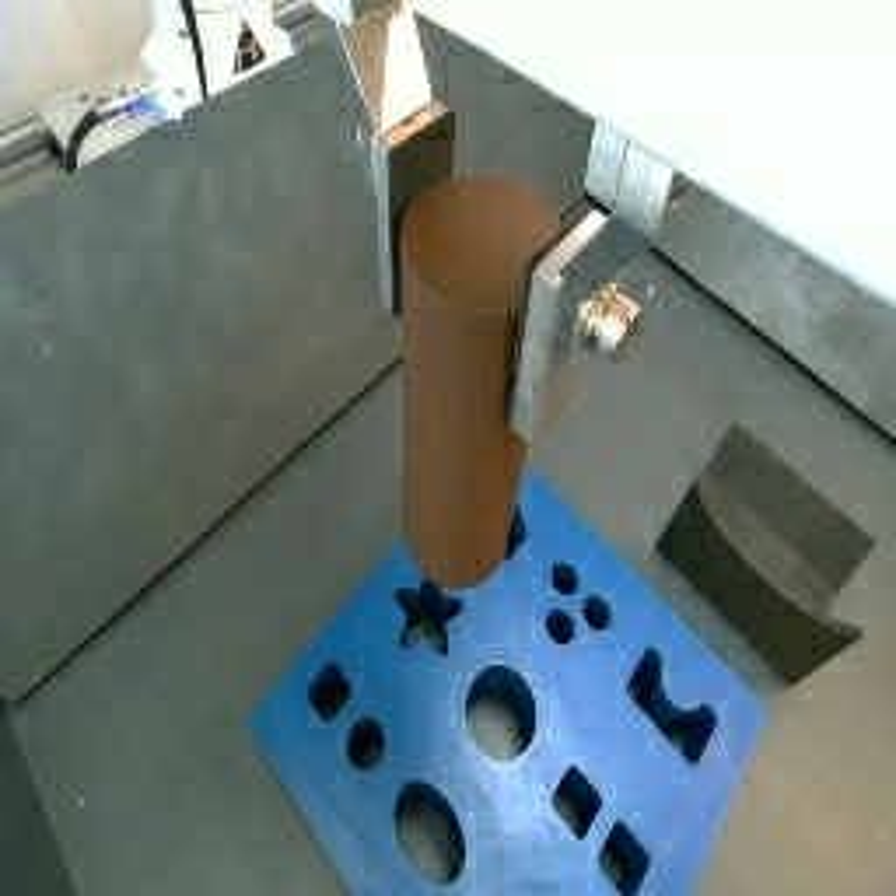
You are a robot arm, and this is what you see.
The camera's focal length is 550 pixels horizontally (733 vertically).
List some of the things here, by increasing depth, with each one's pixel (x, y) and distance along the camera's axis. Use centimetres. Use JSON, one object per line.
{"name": "blue board with holes", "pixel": [540, 726], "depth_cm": 32.7}
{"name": "dark gray curved block", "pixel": [757, 540], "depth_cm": 44.4}

